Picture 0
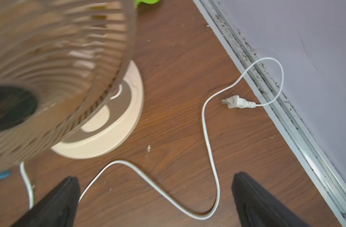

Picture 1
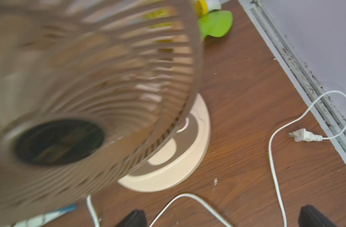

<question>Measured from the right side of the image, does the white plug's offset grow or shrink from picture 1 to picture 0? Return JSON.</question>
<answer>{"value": "grow"}</answer>
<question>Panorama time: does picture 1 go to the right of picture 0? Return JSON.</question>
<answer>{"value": "no"}</answer>
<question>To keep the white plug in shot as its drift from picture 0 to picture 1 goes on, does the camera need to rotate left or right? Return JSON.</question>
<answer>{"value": "right"}</answer>
